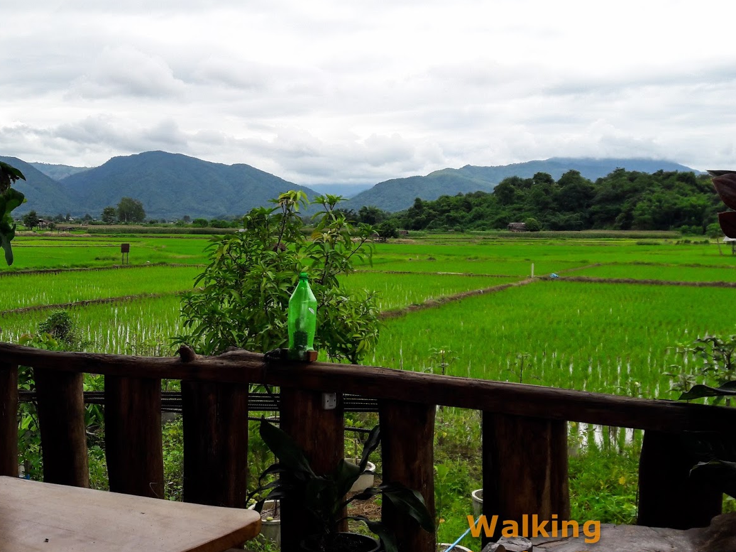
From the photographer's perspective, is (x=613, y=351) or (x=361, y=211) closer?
(x=361, y=211)

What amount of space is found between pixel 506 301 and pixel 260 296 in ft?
27.8

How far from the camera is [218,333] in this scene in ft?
12.6

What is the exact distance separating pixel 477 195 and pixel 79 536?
30.6 meters

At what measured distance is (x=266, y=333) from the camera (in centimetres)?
366

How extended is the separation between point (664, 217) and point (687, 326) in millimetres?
3827

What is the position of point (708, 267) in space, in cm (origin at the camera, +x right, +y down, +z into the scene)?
(777, -20, 1731)

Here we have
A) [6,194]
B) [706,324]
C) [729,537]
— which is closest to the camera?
[729,537]

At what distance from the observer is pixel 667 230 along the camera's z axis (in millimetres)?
12177

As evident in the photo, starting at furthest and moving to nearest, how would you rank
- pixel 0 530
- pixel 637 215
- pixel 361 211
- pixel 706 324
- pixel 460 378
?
pixel 637 215 → pixel 706 324 → pixel 361 211 → pixel 460 378 → pixel 0 530

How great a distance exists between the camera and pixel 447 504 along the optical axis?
13.9ft

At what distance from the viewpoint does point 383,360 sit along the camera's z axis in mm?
6661

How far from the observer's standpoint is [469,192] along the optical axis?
33334 mm

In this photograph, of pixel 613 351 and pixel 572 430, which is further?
pixel 613 351

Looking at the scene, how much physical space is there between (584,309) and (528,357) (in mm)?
3749

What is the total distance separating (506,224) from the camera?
29032 mm

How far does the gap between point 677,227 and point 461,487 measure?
27.8 feet

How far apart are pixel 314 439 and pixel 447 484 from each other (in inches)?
82.8

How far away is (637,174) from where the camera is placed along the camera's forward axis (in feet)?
53.9

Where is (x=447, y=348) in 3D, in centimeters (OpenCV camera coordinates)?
(76, 70, 717)

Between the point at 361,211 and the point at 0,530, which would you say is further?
the point at 361,211

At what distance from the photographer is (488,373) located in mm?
6375

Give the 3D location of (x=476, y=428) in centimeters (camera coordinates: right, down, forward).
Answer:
(80, 113, 552)
